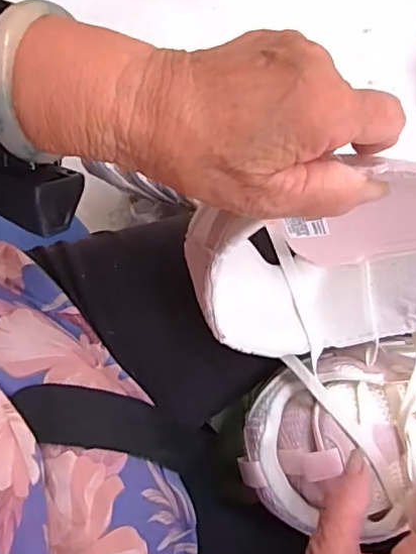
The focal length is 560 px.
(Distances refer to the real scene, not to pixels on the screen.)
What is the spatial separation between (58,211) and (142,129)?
0.289 feet

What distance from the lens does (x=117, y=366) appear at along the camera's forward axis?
363 millimetres

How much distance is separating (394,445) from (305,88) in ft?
0.780

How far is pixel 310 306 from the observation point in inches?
13.92

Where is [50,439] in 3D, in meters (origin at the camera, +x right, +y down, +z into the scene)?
(-0.073, 0.076, 0.286)

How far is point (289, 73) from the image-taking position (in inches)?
7.85

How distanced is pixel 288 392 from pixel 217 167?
20.3cm

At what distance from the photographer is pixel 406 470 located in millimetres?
338

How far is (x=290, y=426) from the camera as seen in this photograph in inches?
14.58

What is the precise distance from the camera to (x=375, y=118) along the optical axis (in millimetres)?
208

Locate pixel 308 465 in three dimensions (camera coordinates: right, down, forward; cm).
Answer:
(6.1, 11.0, 34.4)

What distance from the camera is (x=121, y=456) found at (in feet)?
1.042

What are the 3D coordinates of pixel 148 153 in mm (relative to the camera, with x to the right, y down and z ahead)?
(-22, -48, 211)

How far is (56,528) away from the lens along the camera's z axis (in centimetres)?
27.5

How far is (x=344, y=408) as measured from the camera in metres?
0.343
